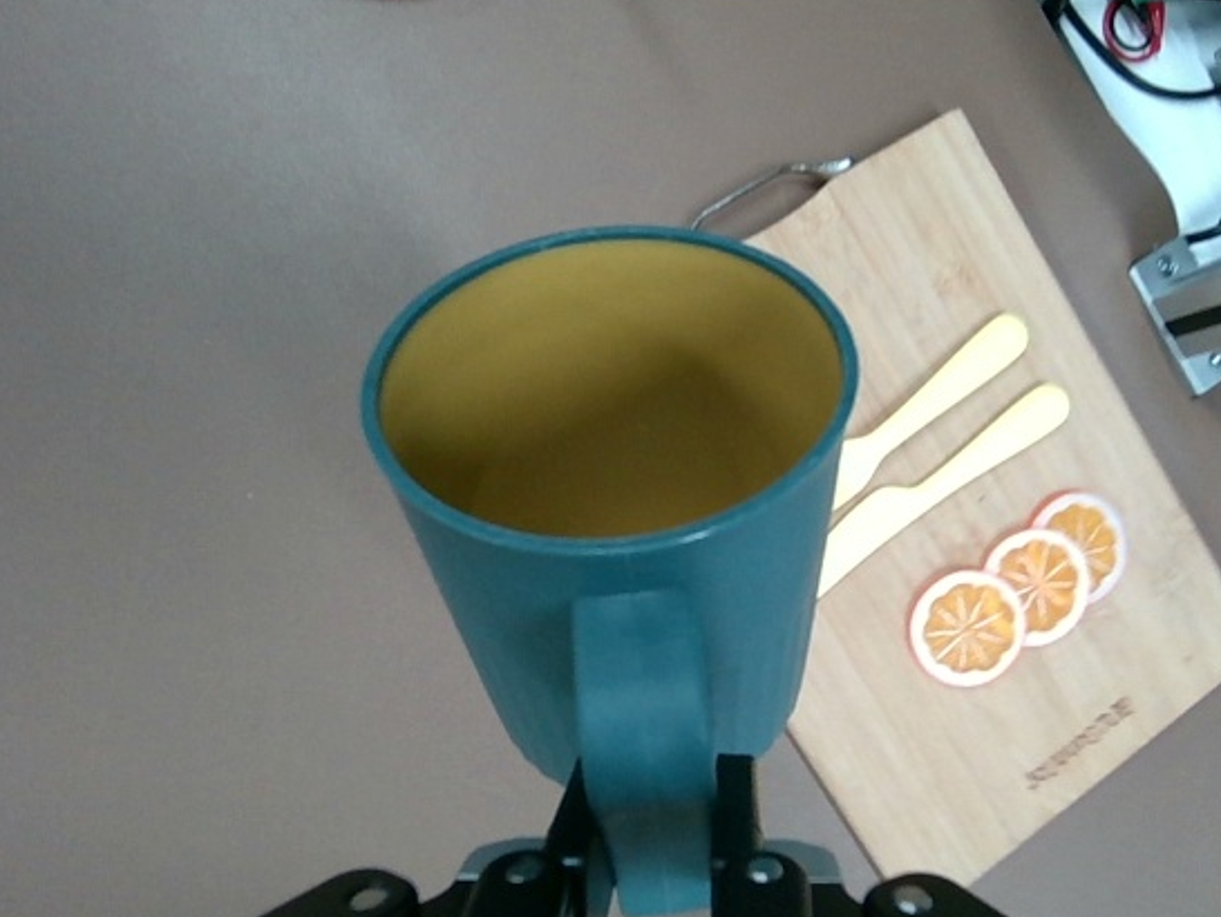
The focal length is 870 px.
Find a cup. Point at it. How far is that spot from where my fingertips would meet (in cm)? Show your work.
Where the fingertips would meet: at (663, 840), depth ≈ 16.4 cm
Cup: at (609, 408), depth ≈ 19.4 cm
Ahead = object depth - fingertip depth = 19.4 - 16.4 = 3.0 cm
Right of the fingertips ≈ -1.4 cm
Down from the fingertips ≈ -8.6 cm
Total distance = √(ahead² + right² + down²) = √(3.0² + (-1.4)² + (-8.6)²) = 9.2 cm
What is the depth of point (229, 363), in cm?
37.5
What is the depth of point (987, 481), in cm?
43.2
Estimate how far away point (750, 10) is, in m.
0.43
